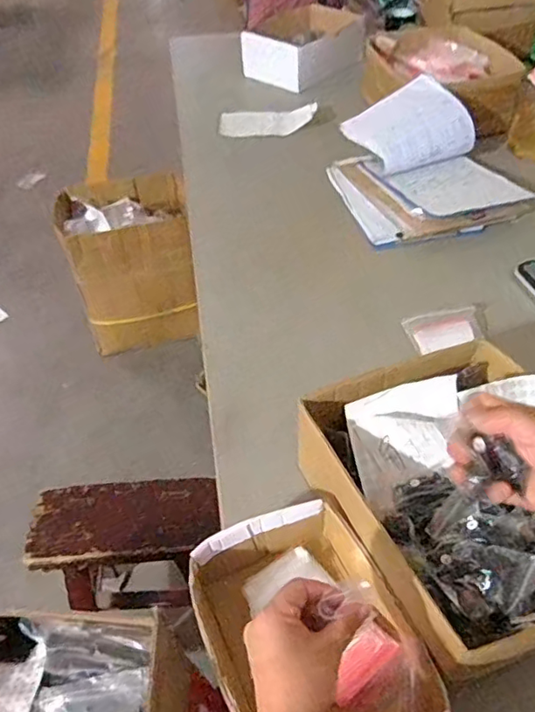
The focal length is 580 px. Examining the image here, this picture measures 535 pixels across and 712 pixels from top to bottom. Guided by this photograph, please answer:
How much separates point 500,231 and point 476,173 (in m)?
0.184

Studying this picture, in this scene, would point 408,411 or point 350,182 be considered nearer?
point 408,411

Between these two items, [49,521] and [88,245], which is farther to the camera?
[88,245]

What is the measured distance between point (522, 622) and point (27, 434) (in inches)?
71.53

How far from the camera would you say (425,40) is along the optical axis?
1524 mm

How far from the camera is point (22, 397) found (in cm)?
206.2

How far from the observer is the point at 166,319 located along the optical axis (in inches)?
84.26

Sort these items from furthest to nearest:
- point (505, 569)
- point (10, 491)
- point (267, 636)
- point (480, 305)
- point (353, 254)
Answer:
point (10, 491) → point (353, 254) → point (480, 305) → point (505, 569) → point (267, 636)

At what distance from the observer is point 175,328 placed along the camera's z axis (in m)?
2.154

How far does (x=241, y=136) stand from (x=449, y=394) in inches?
43.49

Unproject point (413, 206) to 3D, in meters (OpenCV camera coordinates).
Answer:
(0.265, -0.263, 1.089)

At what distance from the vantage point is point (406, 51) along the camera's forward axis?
152.9cm

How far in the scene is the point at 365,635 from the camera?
0.517 meters

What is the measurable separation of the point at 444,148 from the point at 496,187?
0.133m

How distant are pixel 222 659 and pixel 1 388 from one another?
197.2cm

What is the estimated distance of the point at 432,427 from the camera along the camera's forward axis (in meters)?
0.632

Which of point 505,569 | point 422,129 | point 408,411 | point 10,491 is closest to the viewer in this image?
point 505,569

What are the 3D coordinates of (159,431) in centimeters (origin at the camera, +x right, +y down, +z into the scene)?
(-40.7, 29.4, 216.9)

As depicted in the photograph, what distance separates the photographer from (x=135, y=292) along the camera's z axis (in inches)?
82.16

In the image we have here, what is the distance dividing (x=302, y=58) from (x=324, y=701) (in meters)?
1.555

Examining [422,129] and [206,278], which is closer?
[206,278]

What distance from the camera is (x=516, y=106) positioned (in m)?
1.364

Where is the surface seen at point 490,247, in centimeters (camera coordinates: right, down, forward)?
(40.5, -18.9, 107.3)
